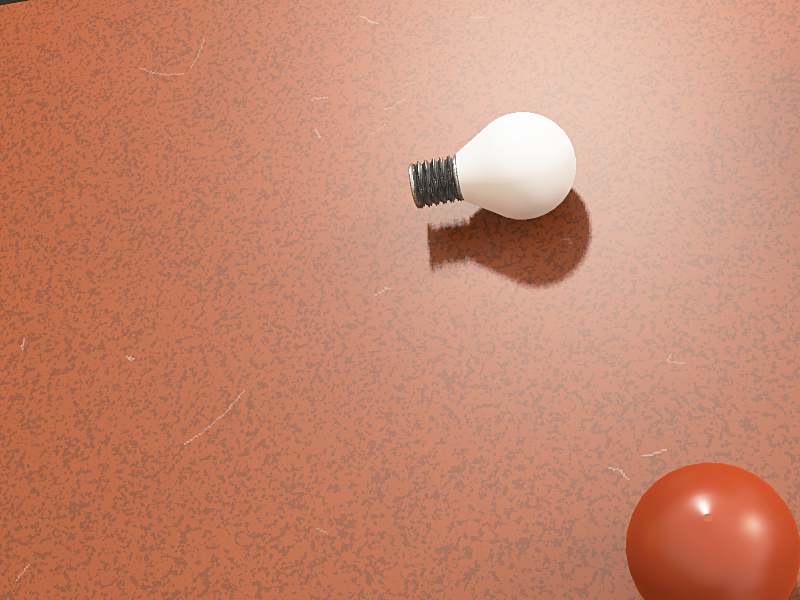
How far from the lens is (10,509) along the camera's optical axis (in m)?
0.40

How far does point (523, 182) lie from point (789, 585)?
0.429 ft

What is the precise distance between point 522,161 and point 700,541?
4.83 inches

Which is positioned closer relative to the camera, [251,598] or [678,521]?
[678,521]

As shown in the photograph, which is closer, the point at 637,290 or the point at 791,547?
the point at 791,547

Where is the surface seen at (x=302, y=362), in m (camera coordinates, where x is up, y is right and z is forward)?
(-0.018, -0.028, 0.402)

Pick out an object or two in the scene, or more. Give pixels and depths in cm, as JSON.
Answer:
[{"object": "bulb", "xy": [502, 169], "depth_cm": 38.6}]

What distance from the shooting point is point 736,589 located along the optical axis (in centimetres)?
30.8

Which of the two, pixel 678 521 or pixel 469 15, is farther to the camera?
pixel 469 15

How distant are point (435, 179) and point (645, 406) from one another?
87 millimetres

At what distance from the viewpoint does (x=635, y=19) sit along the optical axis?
43.5cm

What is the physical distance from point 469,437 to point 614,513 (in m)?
0.04

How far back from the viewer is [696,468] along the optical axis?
1.062 feet

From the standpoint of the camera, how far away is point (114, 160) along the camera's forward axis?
1.501 ft

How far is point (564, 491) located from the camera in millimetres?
364

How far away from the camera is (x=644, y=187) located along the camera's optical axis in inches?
15.91

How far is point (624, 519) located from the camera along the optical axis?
35.6 centimetres

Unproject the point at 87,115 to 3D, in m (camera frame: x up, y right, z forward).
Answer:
(0.062, -0.105, 0.470)
